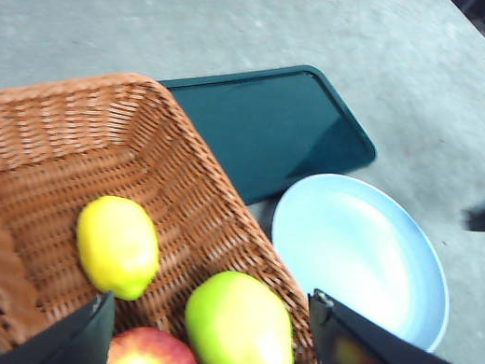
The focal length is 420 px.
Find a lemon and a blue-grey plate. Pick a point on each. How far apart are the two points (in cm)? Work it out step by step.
Lemon: pixel (117, 242), depth ≈ 28.7 cm
Blue-grey plate: pixel (348, 242), depth ≈ 45.6 cm
Difference in the image plane ≈ 21.0 cm
Depth difference = 45.6 - 28.7 = 16.9 cm
Distance = √(difference in the image plane² + depth difference²) = √(21.0² + 16.9²) = 27.0 cm
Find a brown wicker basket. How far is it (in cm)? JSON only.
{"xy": [14, 158], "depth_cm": 34.3}
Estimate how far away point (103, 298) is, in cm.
10.8
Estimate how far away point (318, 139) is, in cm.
51.6
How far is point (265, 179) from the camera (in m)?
0.452
